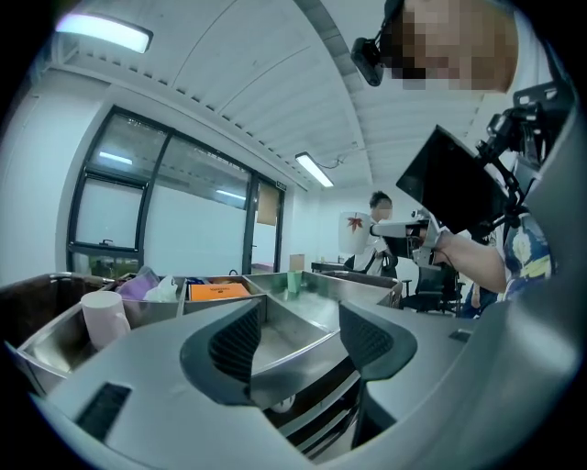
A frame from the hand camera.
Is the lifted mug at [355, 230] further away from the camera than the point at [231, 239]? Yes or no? No.
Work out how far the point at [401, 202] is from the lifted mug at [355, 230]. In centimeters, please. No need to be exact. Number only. 337
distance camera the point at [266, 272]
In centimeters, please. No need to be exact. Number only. 296
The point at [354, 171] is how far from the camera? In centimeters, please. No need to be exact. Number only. 285
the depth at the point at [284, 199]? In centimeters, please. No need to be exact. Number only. 338
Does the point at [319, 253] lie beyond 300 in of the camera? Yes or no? No.
